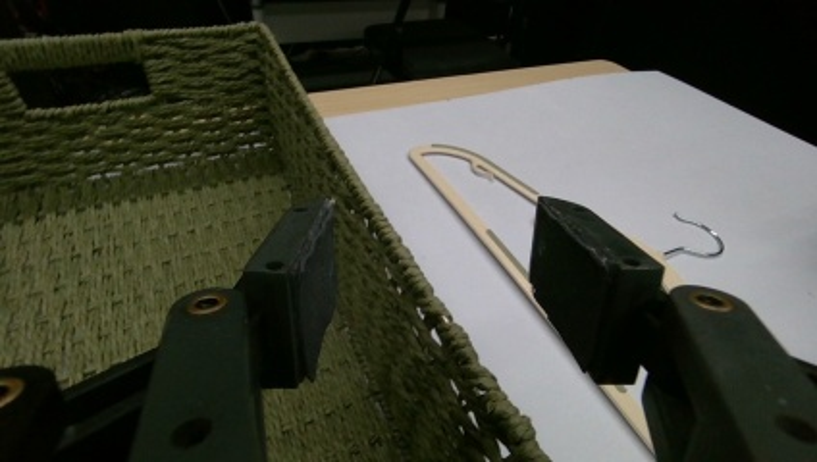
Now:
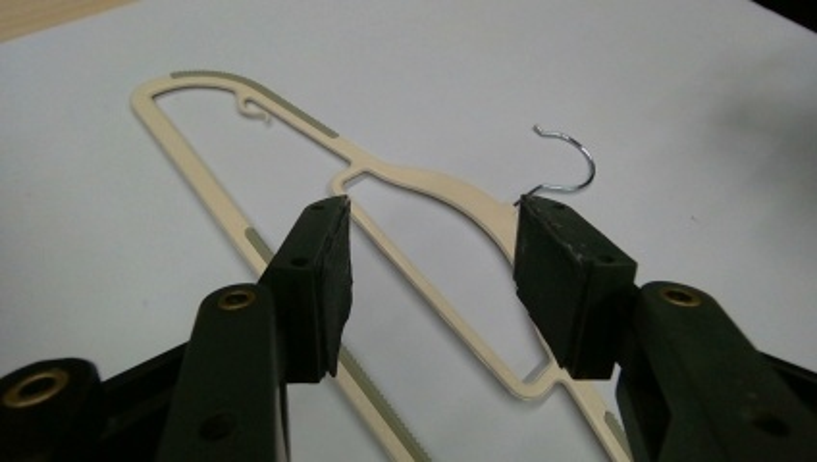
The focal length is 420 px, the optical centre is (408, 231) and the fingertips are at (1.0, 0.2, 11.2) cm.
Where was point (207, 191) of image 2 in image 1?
[458, 207]
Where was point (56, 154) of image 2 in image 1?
[370, 173]
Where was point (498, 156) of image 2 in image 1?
[648, 226]
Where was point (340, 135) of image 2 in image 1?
[539, 193]
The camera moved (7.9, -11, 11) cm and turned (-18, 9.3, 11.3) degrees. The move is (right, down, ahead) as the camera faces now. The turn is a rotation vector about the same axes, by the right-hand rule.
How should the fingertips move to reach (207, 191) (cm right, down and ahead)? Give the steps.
Match in image 1: (458, 207)
Lens distortion: small
Without the rotation = (458, 207) rotated by (18, -9.3, -11.3) degrees = (371, 65)
Parallax in x = 371 - 207 = 164 px
Pixels from centre = 371 - 408 = -37 px
Depth = (focal length * move right - pixels from centre * move ahead) / parallax = (420 * 7.9 - (-37) * 11) / 164 = (3318 - (-407)) / 164 = 3725 / 164 = 22.7 cm
Right of the camera = (x - centre x) * depth / focal length = (207 - 408) * 22.7 / 420 = -10.9 cm
Down from the camera = (y - centre y) * depth / focal length = (191 - 231) * 22.7 / 420 = -2.2 cm
From the fingertips = (right, down, depth) - fingertips = (-10.9, -2.2, 22.7) - (1.0, 0.2, 11.2) = (-11.9, -2.4, 11.5) cm
Is that point where the fingertips would close? no
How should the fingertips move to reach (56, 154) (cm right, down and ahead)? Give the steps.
Match in image 1: (370, 173)
Lens distortion: small
Without the rotation = (370, 173) rotated by (18, -9.3, -11.3) degrees = (266, 41)
Parallax in x = 266 - 56 = 210 px
Pixels from centre = 266 - 408 = -142 px
Depth = (focal length * move right - pixels from centre * move ahead) / parallax = (420 * 7.9 - (-142) * 11) / 210 = (3318 - (-1562)) / 210 = 4880 / 210 = 23.2 cm
Right of the camera: about -19.7 cm
Down from the camera: about -4.3 cm
From the fingertips = (right, down, depth) - fingertips = (-19.7, -4.3, 23.2) - (1.0, 0.2, 11.2) = (-20.7, -4.5, 12.0) cm
Is that point where the fingertips would close? no
